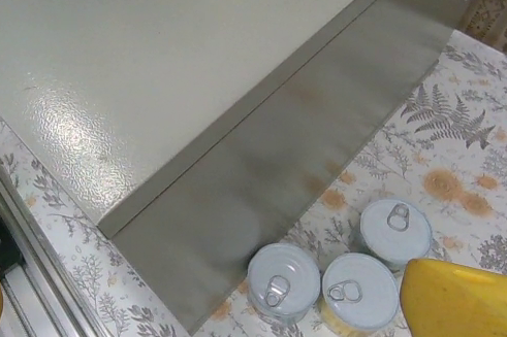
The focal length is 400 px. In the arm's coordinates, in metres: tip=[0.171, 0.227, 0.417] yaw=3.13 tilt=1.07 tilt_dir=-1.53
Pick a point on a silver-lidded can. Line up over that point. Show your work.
Silver-lidded can: pixel (283, 273)
Spot straight below the gripper: (216, 325)
Gap right in the picture ≈ 0.057 m
Gap up in the picture ≈ 0.099 m
Picture right, in the arm's axes = (cos(yaw), sin(yaw)) = (cos(3.13), sin(3.13)) = (-1.000, 0.012)
Picture up, in the arm's axes = (-sin(yaw), cos(yaw)) = (-0.012, -1.000)
Move = gap right × picture right + gap up × picture up = 0.057 × (-1.000, 0.012) + 0.099 × (-0.012, -1.000) = (-0.058, -0.098) m
Goal = tip + move = (0.171, 0.227) + (-0.058, -0.098) = (0.113, 0.129) m
Distance to move = √((-0.058)² + (-0.098)²) = 0.114 m
Lined up already (within 0.02 m)? 0.114 ≥ 0.02, so no
